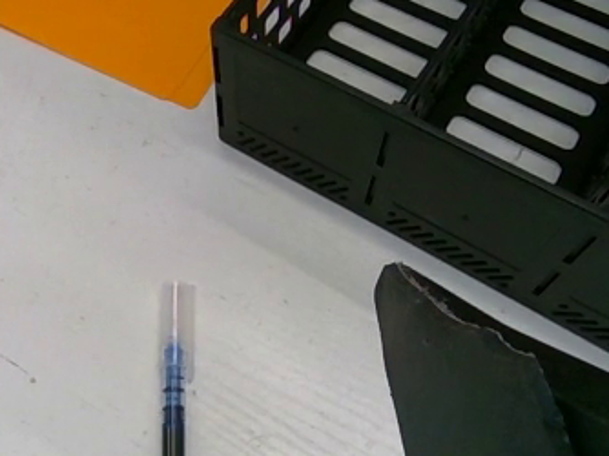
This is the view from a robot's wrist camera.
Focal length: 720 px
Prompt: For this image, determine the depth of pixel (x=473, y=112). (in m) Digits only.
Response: 0.379

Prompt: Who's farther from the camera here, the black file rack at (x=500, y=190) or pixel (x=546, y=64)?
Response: pixel (x=546, y=64)

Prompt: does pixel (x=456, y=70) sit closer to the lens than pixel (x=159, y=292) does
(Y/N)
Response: N.

